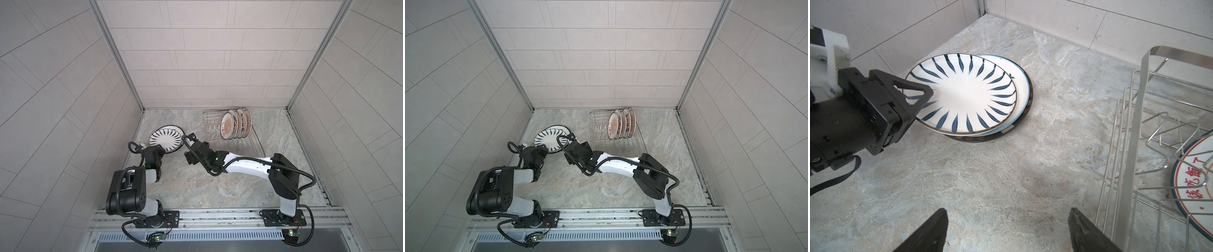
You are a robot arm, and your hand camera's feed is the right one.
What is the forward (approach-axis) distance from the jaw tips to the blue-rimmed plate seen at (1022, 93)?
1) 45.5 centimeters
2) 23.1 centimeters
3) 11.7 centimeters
2)
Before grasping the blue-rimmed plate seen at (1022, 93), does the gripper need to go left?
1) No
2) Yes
1)
